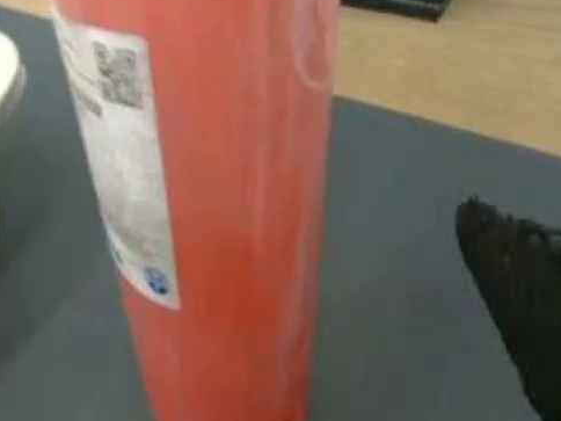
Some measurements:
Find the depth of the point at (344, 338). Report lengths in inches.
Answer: Around 8.7 inches
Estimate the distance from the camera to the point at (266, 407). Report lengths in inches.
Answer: Around 6.6 inches
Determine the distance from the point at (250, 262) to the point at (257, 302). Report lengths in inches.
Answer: Around 0.4 inches
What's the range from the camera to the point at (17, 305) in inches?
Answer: Around 8.8 inches
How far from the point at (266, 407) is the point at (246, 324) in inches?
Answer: Around 1.2 inches
